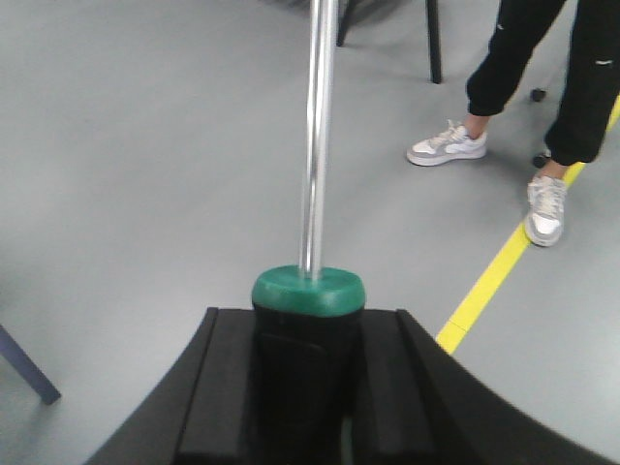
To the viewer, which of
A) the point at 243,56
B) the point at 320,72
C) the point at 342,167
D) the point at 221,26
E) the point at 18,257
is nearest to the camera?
the point at 320,72

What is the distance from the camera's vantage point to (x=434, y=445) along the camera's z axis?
7.5 centimetres

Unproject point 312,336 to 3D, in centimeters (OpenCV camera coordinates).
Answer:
(0.1, 2.6, 10.2)

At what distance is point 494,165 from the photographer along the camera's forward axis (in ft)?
5.79

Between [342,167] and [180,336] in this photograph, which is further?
[342,167]

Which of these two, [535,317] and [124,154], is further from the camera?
[124,154]

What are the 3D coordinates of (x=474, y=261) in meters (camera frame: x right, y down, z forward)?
(0.499, 0.142, 1.465)

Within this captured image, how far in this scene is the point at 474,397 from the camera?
0.258 ft

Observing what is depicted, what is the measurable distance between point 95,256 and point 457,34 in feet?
6.52

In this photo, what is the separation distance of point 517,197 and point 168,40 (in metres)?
1.80

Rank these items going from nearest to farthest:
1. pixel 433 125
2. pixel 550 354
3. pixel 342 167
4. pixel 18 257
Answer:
pixel 550 354 → pixel 18 257 → pixel 342 167 → pixel 433 125

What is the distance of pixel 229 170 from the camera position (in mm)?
1759

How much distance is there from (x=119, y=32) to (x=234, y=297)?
1.76m

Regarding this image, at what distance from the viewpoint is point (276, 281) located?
0.11 meters

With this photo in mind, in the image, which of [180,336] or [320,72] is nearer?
[320,72]

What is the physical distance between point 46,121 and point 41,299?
2.926 ft

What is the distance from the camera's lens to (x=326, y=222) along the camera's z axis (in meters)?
1.57

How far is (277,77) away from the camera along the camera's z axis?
217.5 cm

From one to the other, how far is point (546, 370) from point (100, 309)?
3.984ft

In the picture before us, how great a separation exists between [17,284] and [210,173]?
2.269ft

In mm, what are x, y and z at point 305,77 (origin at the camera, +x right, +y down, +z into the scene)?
(-19, -608, 2125)

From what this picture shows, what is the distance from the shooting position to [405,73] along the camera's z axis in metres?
2.19

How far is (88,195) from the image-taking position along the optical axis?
1.68m
